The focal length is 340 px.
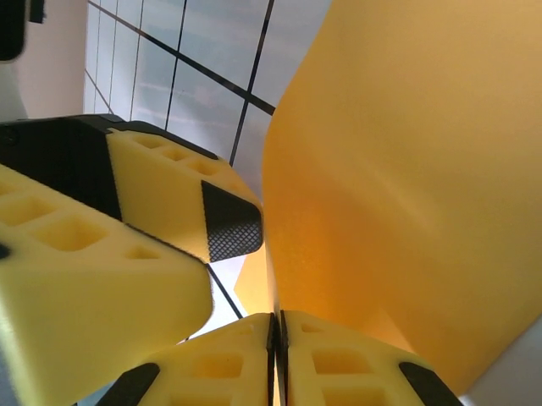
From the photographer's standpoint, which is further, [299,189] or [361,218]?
[299,189]

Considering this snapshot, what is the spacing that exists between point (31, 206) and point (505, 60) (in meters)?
0.11

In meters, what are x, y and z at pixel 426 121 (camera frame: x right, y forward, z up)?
(0.042, 0.089, 0.023)

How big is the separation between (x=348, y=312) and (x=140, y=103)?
0.27 meters

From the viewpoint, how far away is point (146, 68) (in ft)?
0.93

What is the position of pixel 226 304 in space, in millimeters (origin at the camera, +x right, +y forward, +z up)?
(-24, 183, -54)

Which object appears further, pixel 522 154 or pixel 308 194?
pixel 308 194

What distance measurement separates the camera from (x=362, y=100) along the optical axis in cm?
10.5

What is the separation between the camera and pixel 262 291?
15.4 cm

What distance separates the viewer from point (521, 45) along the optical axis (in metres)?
0.07

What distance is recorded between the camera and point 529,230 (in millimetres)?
72

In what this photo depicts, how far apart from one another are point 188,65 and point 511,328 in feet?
0.69

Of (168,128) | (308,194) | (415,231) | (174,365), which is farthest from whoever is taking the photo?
(168,128)

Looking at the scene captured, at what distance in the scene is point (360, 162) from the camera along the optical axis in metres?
0.11

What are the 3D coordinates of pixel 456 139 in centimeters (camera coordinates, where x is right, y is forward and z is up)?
(4.6, 8.3, 1.7)

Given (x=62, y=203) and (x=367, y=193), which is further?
(x=367, y=193)

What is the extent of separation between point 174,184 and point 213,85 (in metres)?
0.10

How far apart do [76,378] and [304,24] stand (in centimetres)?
12.9

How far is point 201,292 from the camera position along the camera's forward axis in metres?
0.07

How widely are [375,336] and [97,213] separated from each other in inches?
3.40

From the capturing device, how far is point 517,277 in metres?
0.07

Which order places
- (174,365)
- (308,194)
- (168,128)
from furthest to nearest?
(168,128) > (308,194) > (174,365)

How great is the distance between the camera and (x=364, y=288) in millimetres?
106
